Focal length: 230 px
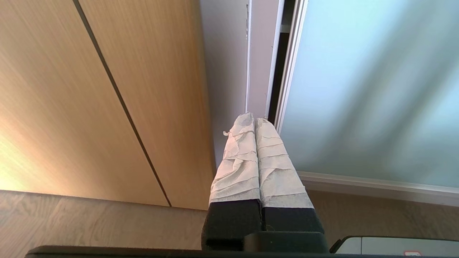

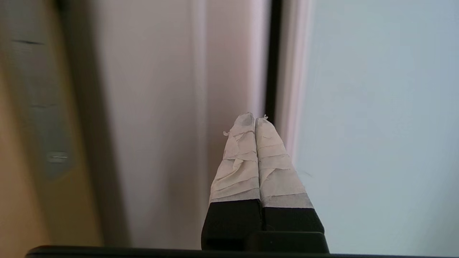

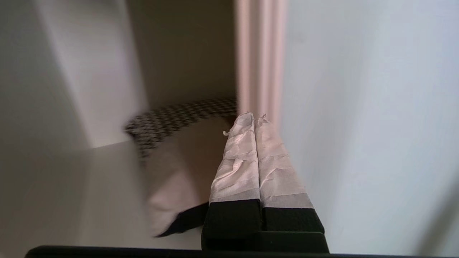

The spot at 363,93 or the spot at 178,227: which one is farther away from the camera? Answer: the spot at 178,227
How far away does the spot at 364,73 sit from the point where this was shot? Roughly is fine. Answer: 219 millimetres
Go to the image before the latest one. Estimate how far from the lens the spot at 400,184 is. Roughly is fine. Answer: 279 millimetres
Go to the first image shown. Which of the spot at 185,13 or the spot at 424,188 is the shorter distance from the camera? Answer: the spot at 185,13
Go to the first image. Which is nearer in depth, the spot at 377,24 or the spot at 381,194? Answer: the spot at 377,24
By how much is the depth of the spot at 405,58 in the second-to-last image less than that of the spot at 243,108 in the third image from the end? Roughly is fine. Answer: 318 millimetres
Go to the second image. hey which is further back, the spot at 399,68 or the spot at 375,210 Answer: the spot at 375,210
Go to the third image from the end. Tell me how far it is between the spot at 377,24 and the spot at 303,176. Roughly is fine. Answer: 538 millimetres
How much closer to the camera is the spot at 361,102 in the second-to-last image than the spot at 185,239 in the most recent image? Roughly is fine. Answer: 150 millimetres
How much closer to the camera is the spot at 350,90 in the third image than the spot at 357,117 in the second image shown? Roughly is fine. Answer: 34 millimetres
